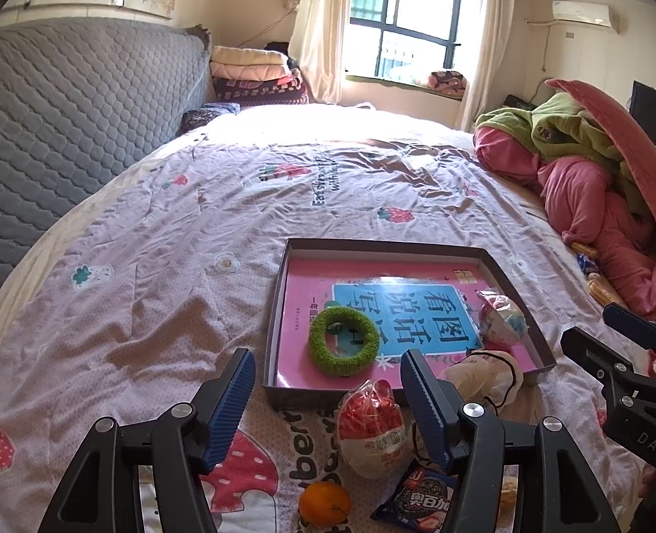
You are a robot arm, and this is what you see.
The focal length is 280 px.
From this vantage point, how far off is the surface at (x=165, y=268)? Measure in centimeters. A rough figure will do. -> 34
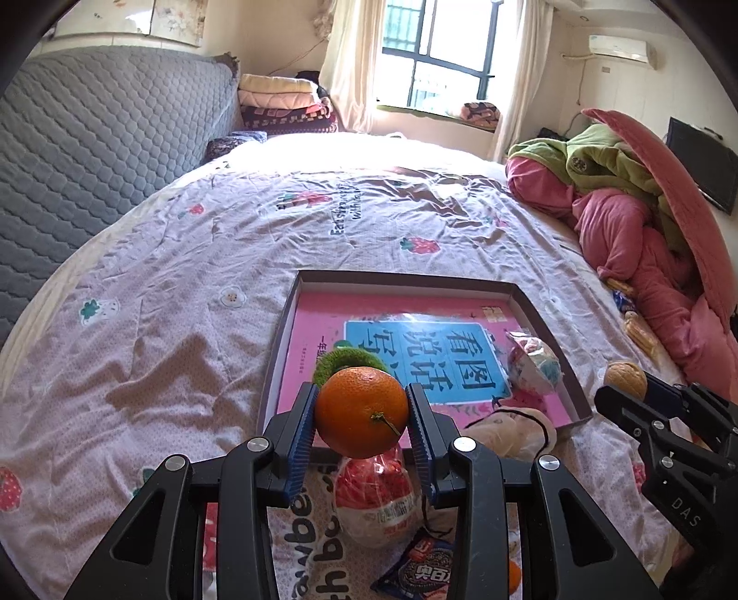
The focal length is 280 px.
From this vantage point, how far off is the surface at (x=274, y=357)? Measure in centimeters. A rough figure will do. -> 25
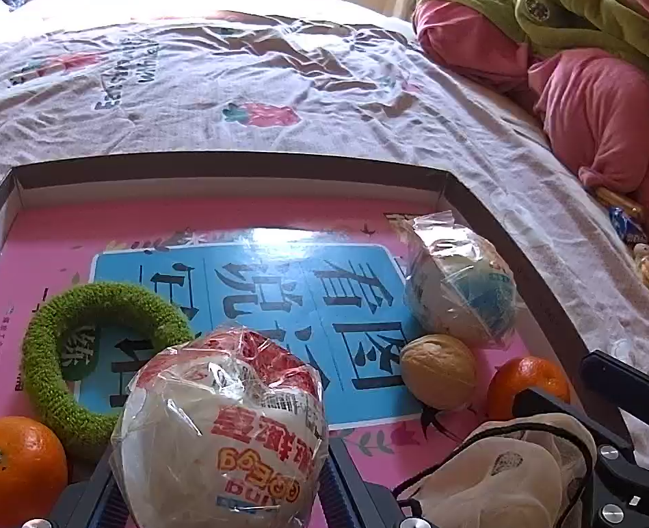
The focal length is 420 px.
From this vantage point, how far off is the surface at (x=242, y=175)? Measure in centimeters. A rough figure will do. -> 26
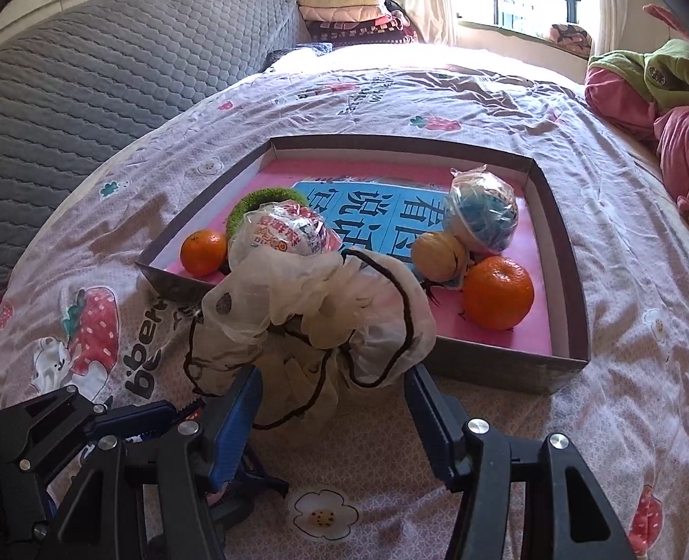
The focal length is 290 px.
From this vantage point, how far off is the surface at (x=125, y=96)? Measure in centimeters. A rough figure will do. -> 51
